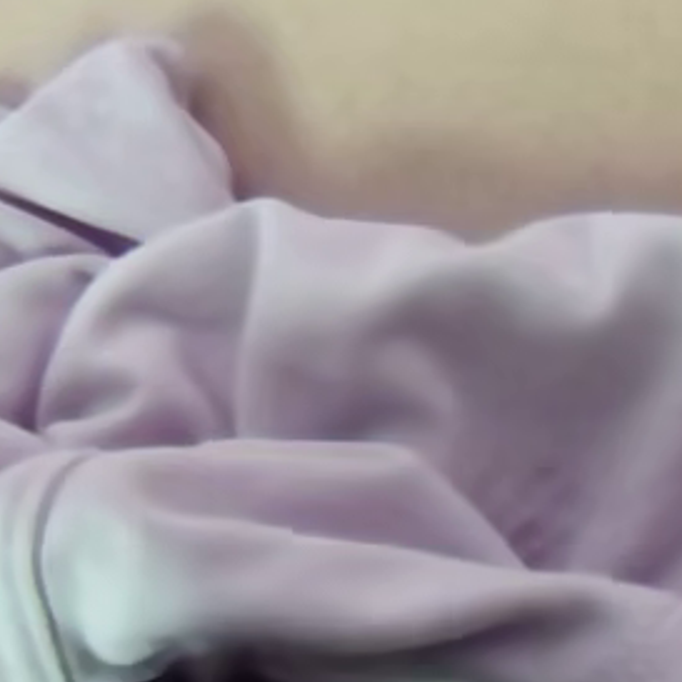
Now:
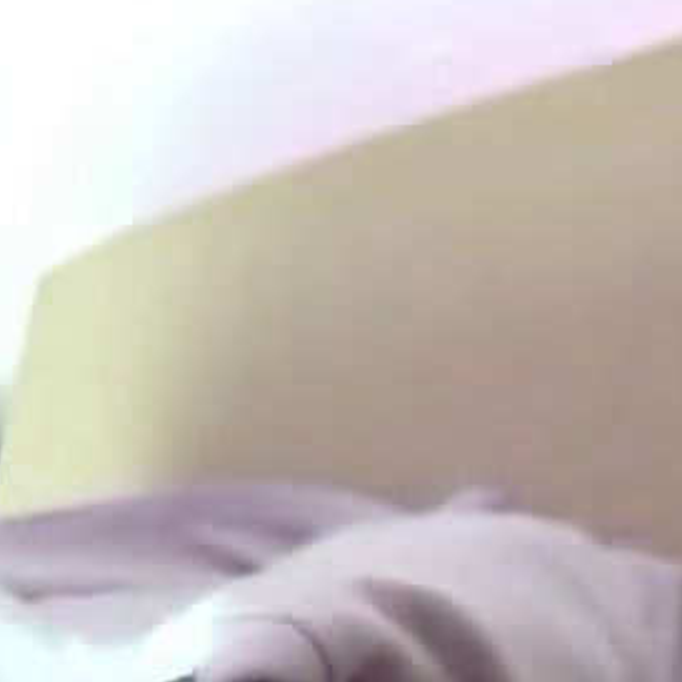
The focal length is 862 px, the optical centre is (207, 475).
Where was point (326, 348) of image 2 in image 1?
out of view
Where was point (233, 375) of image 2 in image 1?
out of view
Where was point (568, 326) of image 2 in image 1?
out of view
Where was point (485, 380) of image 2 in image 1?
out of view
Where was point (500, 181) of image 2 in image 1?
out of view
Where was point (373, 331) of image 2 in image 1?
out of view
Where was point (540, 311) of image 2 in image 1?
out of view
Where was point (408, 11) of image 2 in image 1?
out of view
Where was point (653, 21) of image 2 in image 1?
out of view
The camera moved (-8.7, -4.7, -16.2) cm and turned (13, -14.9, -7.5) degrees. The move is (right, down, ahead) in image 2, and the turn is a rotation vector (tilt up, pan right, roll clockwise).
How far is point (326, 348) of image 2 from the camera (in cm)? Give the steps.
In image 1: out of view, so can't triangulate
Depth by eye ≈ 46.0 cm
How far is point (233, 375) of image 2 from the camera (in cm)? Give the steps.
In image 1: out of view, so can't triangulate
Depth by eye ≈ 51.3 cm
